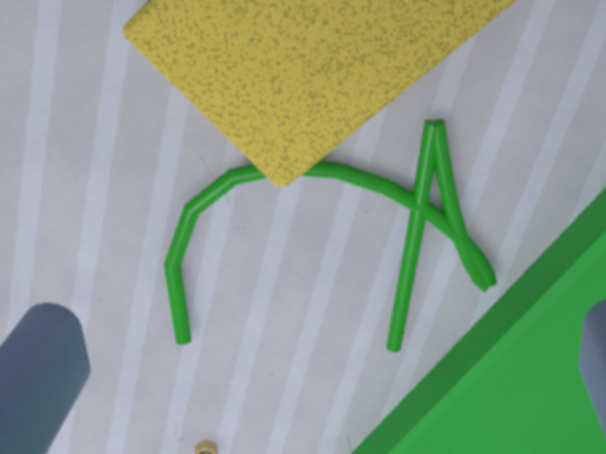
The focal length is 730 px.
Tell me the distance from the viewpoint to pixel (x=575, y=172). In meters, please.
0.288 m
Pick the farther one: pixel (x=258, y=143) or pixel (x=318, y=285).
pixel (x=318, y=285)
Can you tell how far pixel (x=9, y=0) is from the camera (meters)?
0.260 m
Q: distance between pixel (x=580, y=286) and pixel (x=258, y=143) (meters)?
0.159 m
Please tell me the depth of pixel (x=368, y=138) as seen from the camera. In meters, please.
0.282 m
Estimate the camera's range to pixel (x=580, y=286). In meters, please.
0.311 m
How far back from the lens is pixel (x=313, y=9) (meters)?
0.224 m
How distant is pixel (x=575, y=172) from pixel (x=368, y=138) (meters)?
0.086 m
